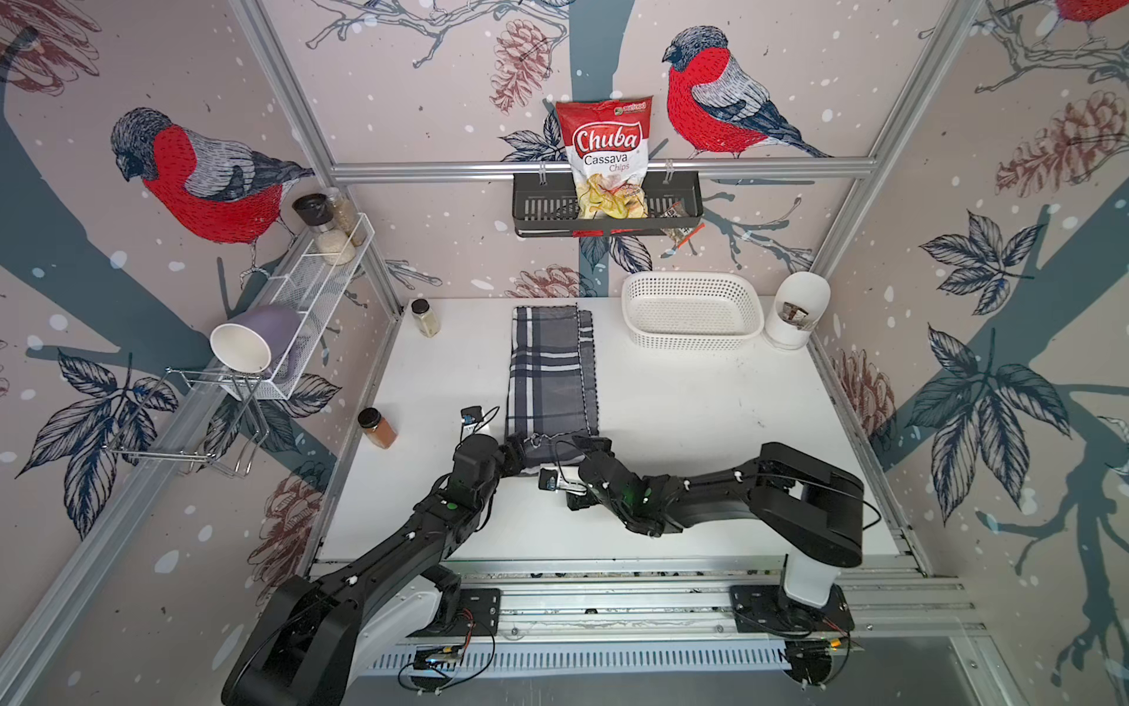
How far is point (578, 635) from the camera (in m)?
0.73
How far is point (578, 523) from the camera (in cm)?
85.7
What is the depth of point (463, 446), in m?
0.67
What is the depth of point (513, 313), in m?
1.20
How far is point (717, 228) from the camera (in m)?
1.12
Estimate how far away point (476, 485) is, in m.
0.66
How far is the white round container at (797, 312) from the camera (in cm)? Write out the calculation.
Edges: (787, 351), (807, 273)
Physical size ≈ 20.4 cm
Size in the image = √((807 - 787)² + (351 - 273)²) = 81 px
Focal length ≈ 430 px
Depth = focal length × physical size / size in the image = 430 × 20.4 / 81 = 108.3 cm
